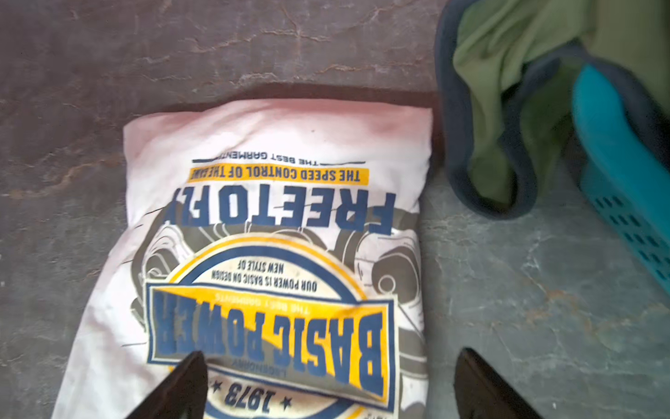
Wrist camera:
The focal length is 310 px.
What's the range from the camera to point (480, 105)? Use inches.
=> 6.3 inches
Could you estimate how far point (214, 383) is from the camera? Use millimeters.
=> 208 millimeters
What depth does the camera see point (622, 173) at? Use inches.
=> 4.2 inches
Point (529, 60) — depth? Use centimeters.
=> 13.6 centimeters
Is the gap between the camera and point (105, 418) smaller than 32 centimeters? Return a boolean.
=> true
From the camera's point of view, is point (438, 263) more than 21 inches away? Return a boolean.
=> false
